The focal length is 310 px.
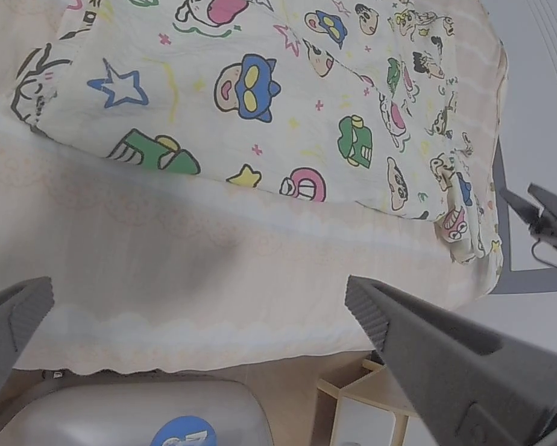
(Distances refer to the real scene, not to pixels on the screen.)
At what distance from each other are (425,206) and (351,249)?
125 mm

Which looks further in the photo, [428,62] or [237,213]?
[428,62]

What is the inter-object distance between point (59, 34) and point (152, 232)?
10.8cm

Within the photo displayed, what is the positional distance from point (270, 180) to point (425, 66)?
38.2 cm

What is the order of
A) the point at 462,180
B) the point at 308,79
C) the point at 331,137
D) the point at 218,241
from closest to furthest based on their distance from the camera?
1. the point at 218,241
2. the point at 308,79
3. the point at 331,137
4. the point at 462,180

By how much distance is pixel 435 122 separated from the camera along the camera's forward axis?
0.437 m

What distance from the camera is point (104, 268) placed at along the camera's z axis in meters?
0.130

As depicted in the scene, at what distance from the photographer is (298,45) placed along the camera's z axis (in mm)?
191

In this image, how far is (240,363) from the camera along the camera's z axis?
0.727 ft

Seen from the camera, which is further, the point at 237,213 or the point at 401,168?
the point at 401,168

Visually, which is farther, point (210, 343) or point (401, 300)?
point (210, 343)

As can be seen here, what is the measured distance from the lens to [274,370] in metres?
0.826

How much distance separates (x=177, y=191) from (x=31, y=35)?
0.346ft

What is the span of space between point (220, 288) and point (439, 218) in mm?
297

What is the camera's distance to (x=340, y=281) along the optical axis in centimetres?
25.8

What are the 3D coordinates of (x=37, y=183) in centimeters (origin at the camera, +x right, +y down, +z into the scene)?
(-9.7, -1.1, 10.4)

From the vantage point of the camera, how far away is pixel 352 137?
0.258m

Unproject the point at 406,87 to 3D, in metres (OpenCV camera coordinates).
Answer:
(0.183, -0.171, 0.400)

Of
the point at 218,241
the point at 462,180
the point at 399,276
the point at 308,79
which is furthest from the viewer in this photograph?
the point at 462,180

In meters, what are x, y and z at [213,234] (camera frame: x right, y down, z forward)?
(-0.035, 0.007, 0.171)

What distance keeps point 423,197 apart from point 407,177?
3.5cm

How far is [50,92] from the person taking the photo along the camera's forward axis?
0.289 ft

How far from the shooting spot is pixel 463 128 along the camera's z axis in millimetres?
483
